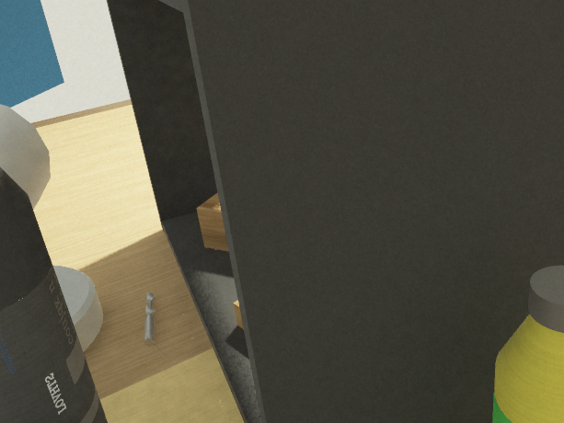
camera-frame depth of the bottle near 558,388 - 24cm
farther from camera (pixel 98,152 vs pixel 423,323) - Pixel 98,152
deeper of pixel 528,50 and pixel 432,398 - Pixel 432,398
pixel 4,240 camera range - 28cm
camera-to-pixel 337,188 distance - 26cm
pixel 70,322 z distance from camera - 33cm
